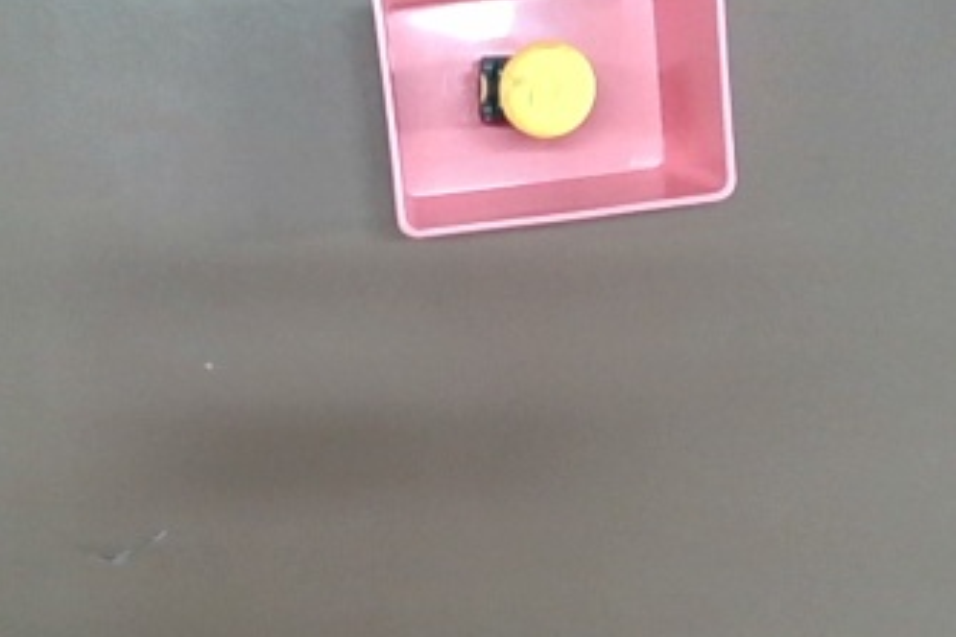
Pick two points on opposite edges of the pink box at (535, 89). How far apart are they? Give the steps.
True span ≈ 15.2 cm
Opposite edges: (387, 107), (725, 68)
Apparent span = √((725 − 387)² + (107 − 68)²) = 340 px
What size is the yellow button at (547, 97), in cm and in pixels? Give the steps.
True span ≈ 3.8 cm
Opposite edges: (547, 41), (547, 136)
Apparent span = 136 − 41 = 95 px
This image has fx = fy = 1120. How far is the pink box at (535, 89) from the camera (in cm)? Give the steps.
Distance from the camera = focal length × true span / apparent span = 1120 × 15.2 / 340 = 50.1 cm
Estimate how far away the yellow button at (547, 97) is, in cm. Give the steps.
Distance from the camera = focal length × true span / apparent span = 1120 × 3.8 / 95 = 44.8 cm
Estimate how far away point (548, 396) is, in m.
0.560
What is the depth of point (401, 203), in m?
0.475
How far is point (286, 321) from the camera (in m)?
0.551
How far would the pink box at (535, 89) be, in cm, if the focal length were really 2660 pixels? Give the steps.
Distance from the camera = focal length × true span / apparent span = 2660 × 15.2 / 340 = 118.9 cm
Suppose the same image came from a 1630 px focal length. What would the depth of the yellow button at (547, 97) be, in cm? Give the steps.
Distance from the camera = focal length × true span / apparent span = 1630 × 3.8 / 95 = 65.2 cm
